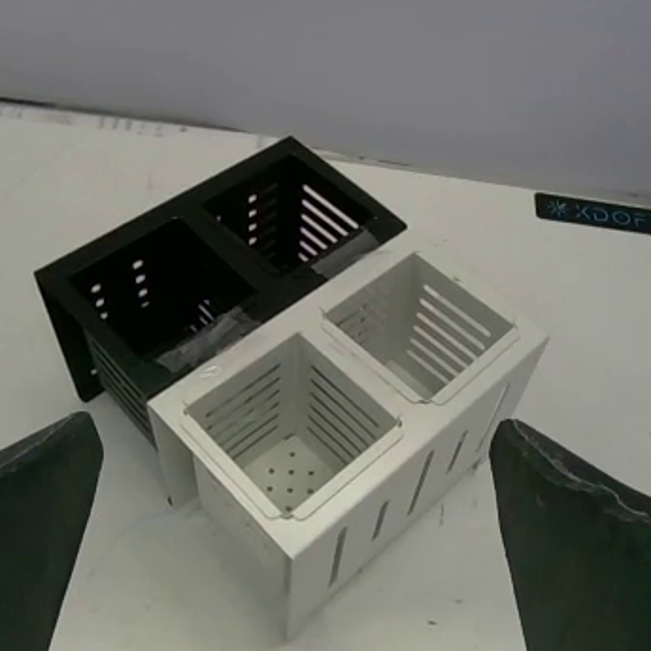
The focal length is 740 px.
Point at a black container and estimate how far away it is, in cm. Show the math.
Position in the image: (180, 282)
Opposite edges: (73, 373), (325, 163)
Size in pixels = sqrt((325 - 73)^2 + (373 - 163)^2) = 328 px
True size: about 21.1 cm
Depth = focal length * true size / size in pixels = 740 * 21.1 / 328 = 47.6 cm
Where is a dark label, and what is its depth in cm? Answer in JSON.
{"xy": [561, 210], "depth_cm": 65.4}
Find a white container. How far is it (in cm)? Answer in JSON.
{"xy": [327, 429], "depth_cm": 43.0}
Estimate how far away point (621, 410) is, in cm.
53.1
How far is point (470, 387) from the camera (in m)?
0.38
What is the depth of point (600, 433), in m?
0.52
